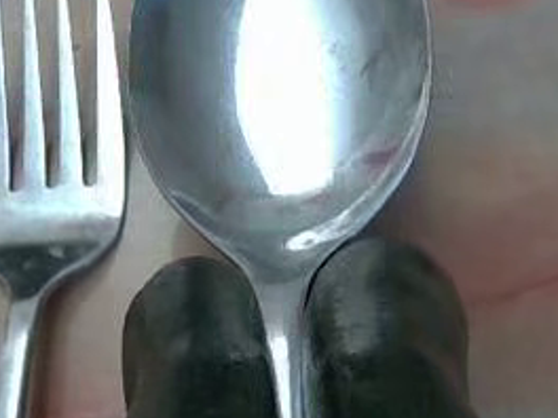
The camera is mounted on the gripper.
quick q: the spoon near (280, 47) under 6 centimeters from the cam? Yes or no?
No
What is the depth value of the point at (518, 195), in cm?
About 12.9 centimeters
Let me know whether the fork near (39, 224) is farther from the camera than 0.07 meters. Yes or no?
Yes
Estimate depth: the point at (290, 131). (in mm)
About 113 millimeters
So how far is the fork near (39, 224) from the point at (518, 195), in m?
About 0.071 meters
